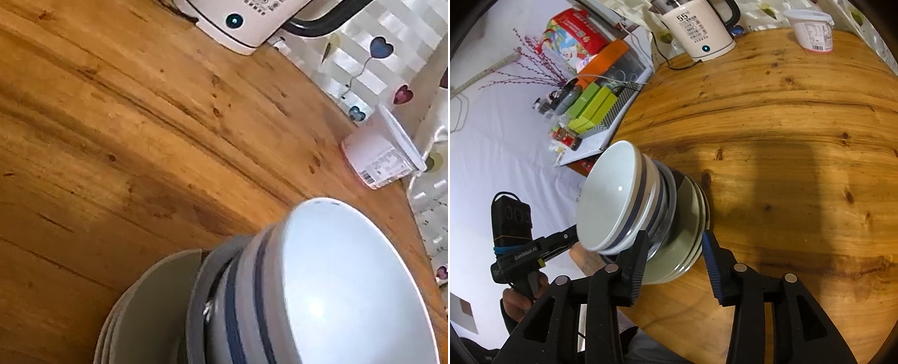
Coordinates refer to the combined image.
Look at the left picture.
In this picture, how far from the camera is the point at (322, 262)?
about 16.2 cm

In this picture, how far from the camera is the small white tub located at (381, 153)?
about 55.8 cm

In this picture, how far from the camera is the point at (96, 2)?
about 36.7 cm

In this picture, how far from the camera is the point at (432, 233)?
about 108.9 cm

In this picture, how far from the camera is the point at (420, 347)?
about 17.0 cm

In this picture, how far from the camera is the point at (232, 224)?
about 29.8 cm

